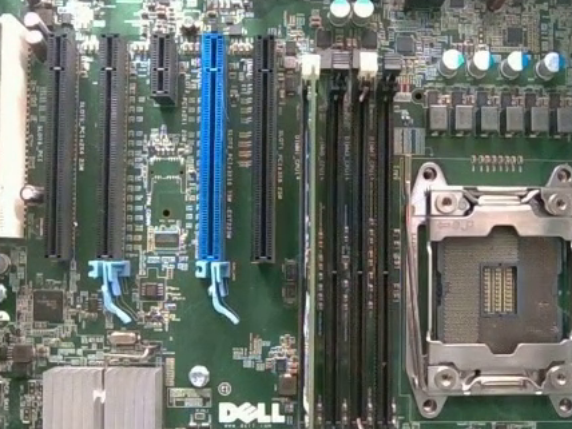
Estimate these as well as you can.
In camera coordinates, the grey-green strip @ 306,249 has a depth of 21.3 centimetres.
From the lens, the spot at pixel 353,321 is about 21.0 centimetres away.
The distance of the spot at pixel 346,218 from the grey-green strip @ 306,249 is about 2.1 centimetres.
